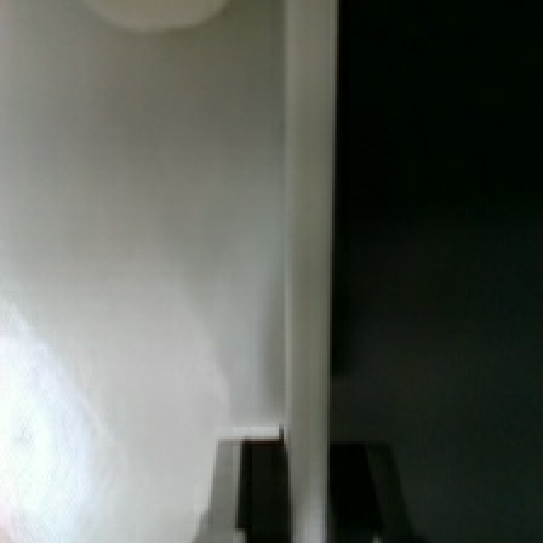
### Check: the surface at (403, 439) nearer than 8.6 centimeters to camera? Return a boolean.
false

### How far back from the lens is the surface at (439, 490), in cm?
12

